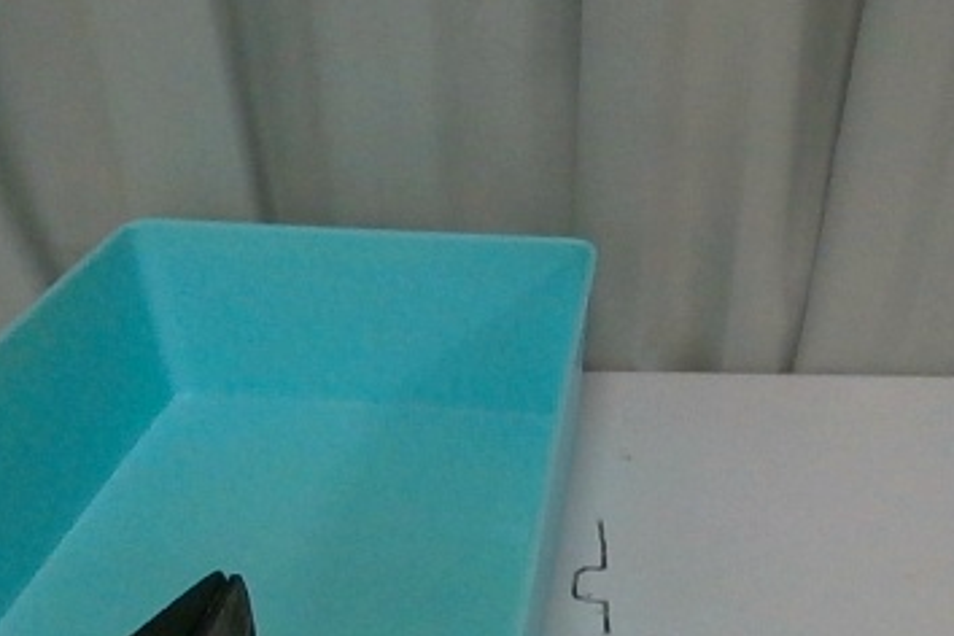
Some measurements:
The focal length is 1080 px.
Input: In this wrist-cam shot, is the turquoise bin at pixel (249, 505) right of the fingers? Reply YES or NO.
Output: NO
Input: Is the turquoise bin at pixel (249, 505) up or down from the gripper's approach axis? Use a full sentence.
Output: For pointing at the turquoise bin at pixel (249, 505), the required vertical shift in the gripper's frame is down.
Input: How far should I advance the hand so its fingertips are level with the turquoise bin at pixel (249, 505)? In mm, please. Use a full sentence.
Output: Measured along the approach axis, the fingertips are short of the turquoise bin at pixel (249, 505) by 331 millimeters.
